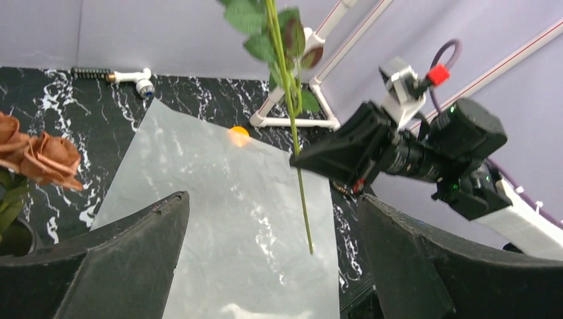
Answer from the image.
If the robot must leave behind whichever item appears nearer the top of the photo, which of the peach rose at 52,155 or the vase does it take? the vase
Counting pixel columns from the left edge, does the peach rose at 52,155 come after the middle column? no
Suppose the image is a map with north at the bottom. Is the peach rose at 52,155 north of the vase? no
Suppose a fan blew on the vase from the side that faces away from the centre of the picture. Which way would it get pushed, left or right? right
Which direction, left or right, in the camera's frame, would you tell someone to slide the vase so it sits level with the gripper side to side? right
